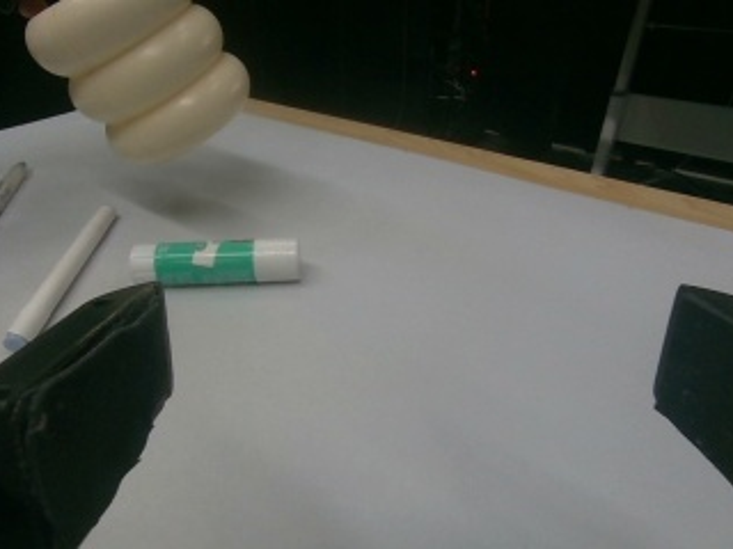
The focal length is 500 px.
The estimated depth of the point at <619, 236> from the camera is 344 millimeters.
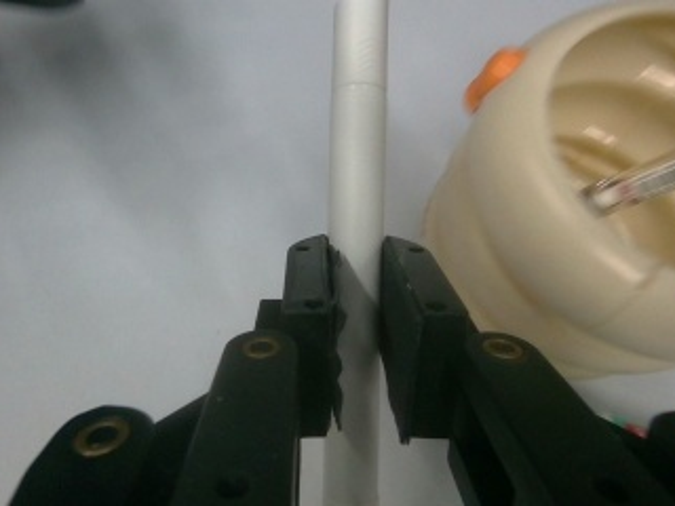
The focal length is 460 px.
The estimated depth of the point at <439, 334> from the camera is 71 millimeters.
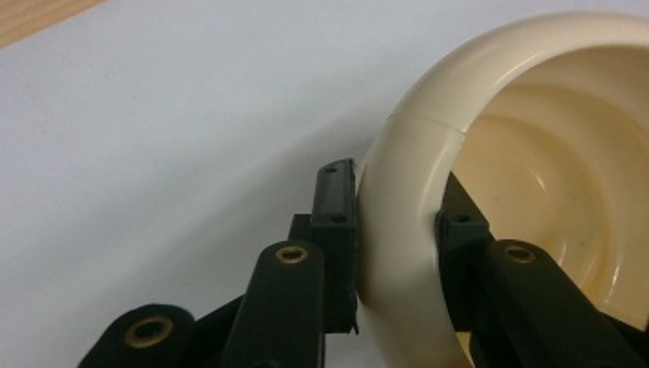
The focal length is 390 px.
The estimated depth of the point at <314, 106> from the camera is 197 millimeters.
